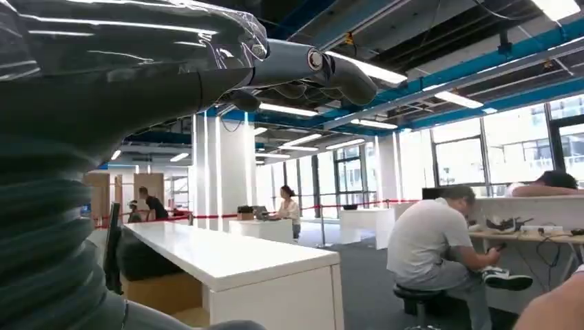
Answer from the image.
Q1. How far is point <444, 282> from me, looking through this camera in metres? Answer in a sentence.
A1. The depth is 1.67 m.

